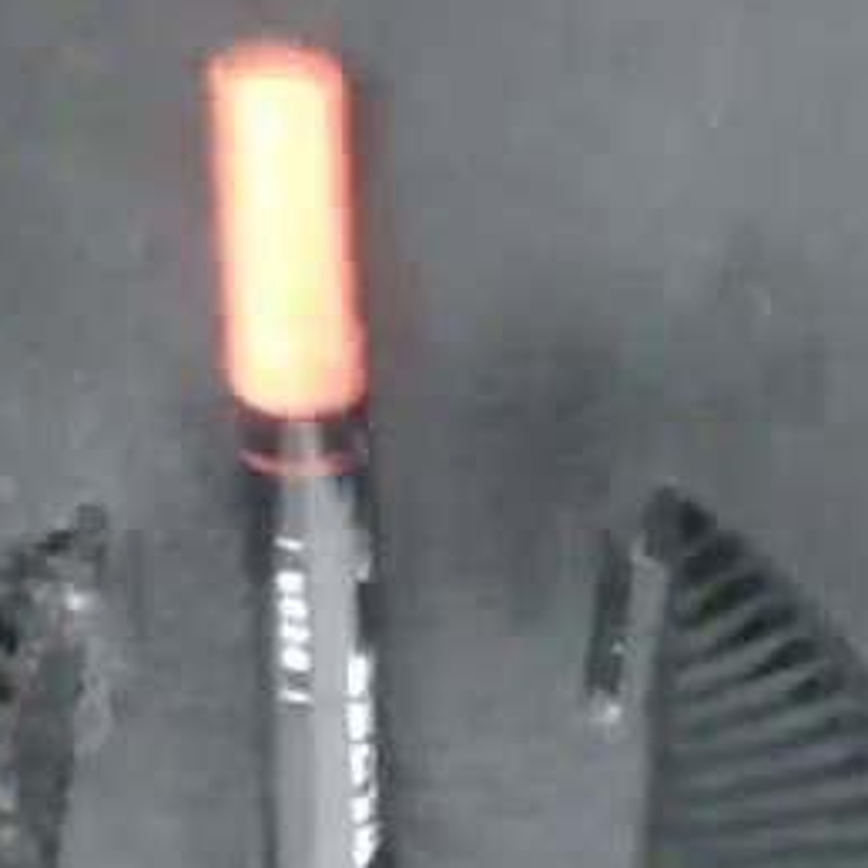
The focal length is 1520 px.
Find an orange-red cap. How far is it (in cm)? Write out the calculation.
Pixel: (299, 289)
Edge pixels: (274, 44), (297, 419)
Span in pixels = √((297 - 274)² + (419 - 44)²) = 376 px
Physical span ≈ 3.0 cm
Depth = focal length × physical span / span in pixels = 1520 × 3.0 / 376 = 12.1 cm
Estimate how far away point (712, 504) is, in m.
0.135
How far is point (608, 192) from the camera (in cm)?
12.3
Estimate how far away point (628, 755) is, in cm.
14.7
